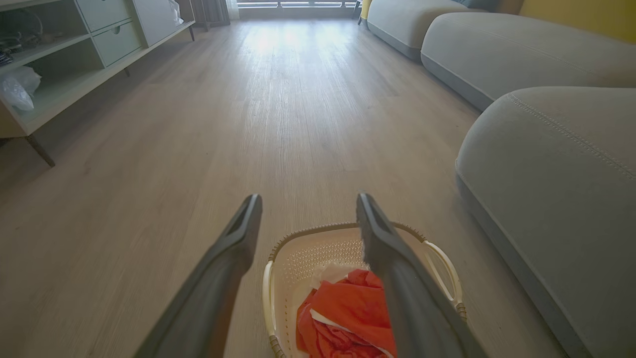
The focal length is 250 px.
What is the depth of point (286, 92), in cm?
134.1
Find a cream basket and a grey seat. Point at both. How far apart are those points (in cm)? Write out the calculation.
Cream basket: pixel (303, 258), depth ≈ 49.4 cm
Grey seat: pixel (556, 174), depth ≈ 39.9 cm
Offset across the image ≈ 46.6 cm
Depth offset = 49.4 − 39.9 = 9.5 cm
Straight-line distance = √(offset across the image² + depth offset²) = √(46.6² + 9.5²) = 47.6 cm
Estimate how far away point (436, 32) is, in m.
1.39
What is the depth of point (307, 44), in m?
2.15
